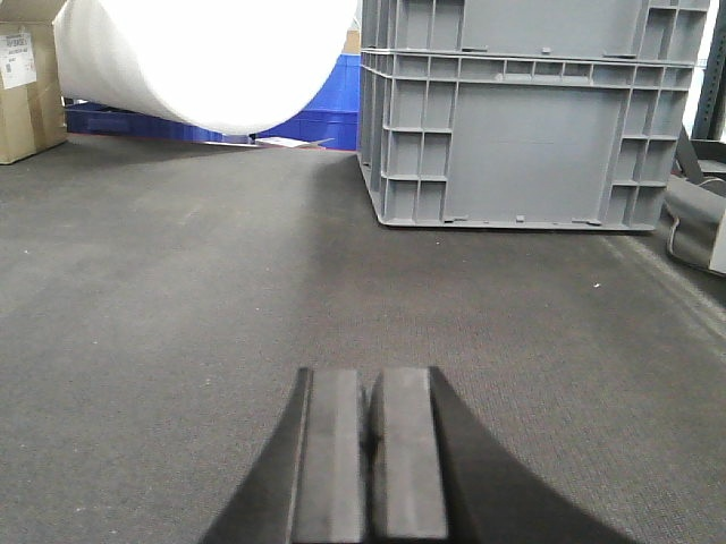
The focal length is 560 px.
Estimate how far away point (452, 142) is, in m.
0.747
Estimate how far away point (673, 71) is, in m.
0.725
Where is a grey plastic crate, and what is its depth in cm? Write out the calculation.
Position in the image: (528, 113)
Opposite edges: (520, 227), (527, 60)
Span in pixels = sqrt((527 - 520)^2 + (227 - 60)^2) = 167 px
Physical span ≈ 22.1 cm
Distance from the camera = focal length * physical span / span in pixels = 560 * 22.1 / 167 = 74.1 cm
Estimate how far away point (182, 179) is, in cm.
99.8
